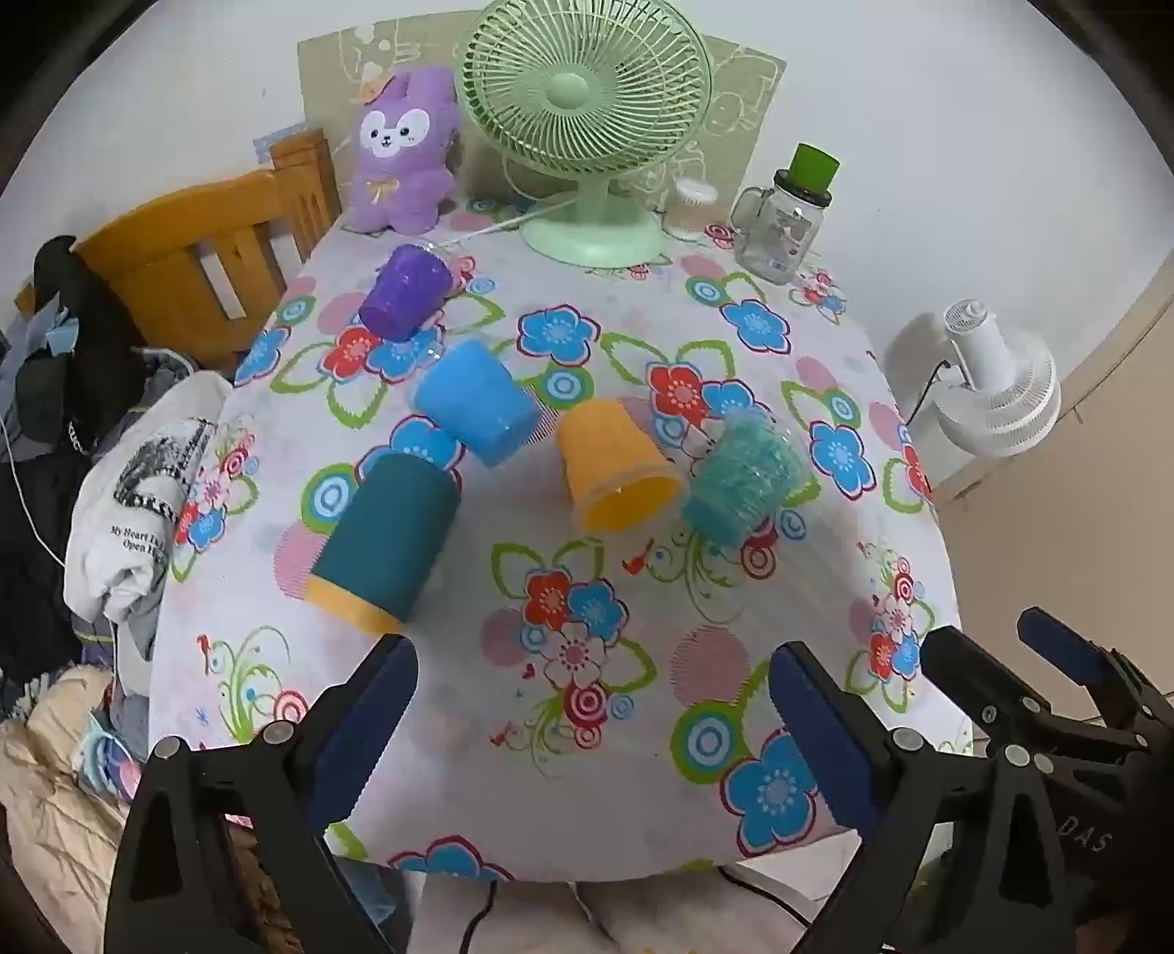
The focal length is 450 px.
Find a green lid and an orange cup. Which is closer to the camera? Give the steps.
Green lid: pixel (813, 170), depth: about 34.7 cm
Orange cup: pixel (621, 481), depth: about 25.2 cm
Compare the depths: 25.2 < 34.7
Closer: orange cup
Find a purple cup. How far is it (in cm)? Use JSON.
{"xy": [413, 282], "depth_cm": 33.4}
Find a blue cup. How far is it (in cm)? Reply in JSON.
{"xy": [470, 395], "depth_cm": 28.4}
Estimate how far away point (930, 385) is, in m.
0.619
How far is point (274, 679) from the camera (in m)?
0.235
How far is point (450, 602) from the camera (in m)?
0.280
